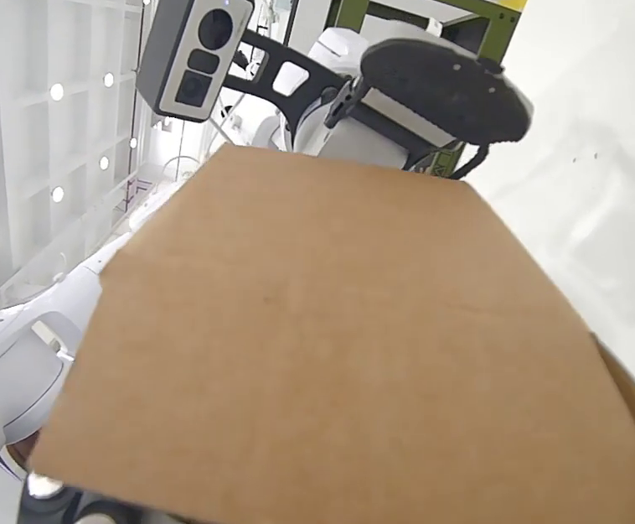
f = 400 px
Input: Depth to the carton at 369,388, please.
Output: About 7.1 cm
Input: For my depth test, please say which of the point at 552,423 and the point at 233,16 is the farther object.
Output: The point at 233,16
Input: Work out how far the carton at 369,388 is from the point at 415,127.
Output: About 12.0 cm
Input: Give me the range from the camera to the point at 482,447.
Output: About 6.7 cm
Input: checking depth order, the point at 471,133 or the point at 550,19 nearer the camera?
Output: The point at 471,133
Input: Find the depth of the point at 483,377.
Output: About 7.7 cm
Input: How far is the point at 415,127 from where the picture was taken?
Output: About 16.0 cm
